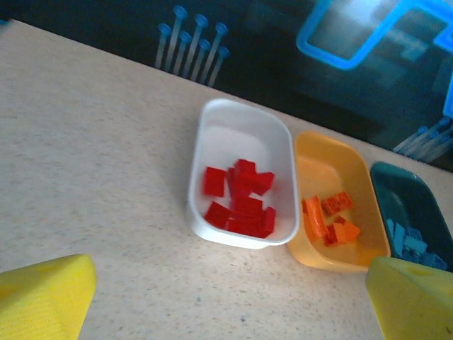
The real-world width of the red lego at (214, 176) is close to 3.2 centimeters.
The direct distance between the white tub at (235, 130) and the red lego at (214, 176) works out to 12.9 centimeters.
